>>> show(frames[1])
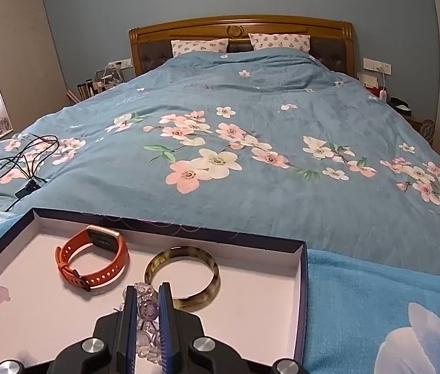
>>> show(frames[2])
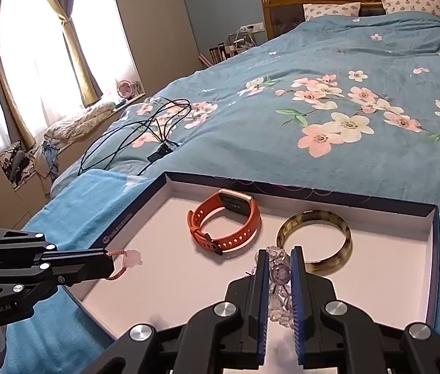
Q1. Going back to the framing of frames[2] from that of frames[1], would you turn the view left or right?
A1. left

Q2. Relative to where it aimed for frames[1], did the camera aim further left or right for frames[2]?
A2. left

